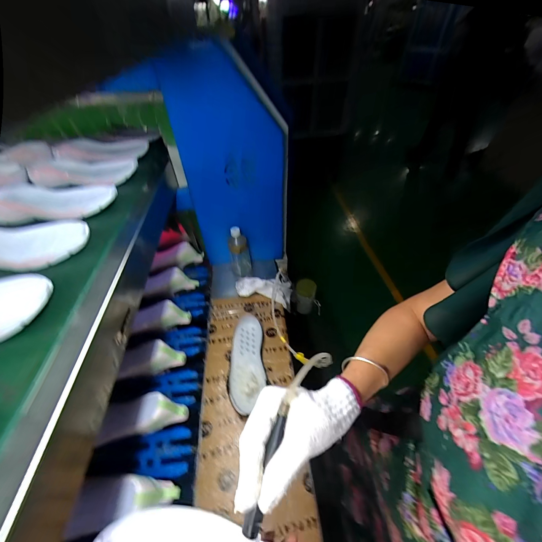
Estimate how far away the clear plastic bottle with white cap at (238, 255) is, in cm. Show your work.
Opposite edges: (234, 226), (244, 277)
Real size ≈ 18.0 cm
Apparent size = √((244 - 234)² + (277 - 226)²) = 52 px
Focal length ≈ 250 px
Depth = focal length × real size / apparent size = 250 × 18.0 / 52 = 86.5 cm
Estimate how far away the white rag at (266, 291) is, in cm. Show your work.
Opposite edges: (236, 281), (290, 298)
Real size ≈ 18.8 cm
Apparent size = √((290 - 236)² + (298 - 281)²) = 57 px
Depth = focal length × real size / apparent size = 250 × 18.8 / 57 = 82.5 cm
